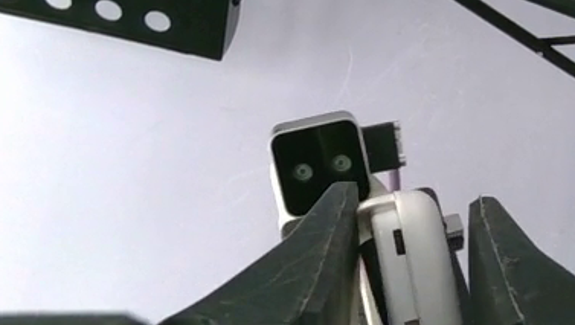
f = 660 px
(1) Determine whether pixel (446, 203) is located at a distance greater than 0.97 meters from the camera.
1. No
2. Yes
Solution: 1
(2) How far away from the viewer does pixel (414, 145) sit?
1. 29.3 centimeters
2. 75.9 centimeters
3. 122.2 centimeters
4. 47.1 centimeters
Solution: 2
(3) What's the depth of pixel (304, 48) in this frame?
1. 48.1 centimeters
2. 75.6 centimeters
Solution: 2
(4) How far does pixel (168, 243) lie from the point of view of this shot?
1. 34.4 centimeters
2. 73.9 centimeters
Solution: 2
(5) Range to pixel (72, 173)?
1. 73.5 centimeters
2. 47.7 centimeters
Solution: 1
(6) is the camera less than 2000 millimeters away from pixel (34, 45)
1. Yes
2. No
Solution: 1
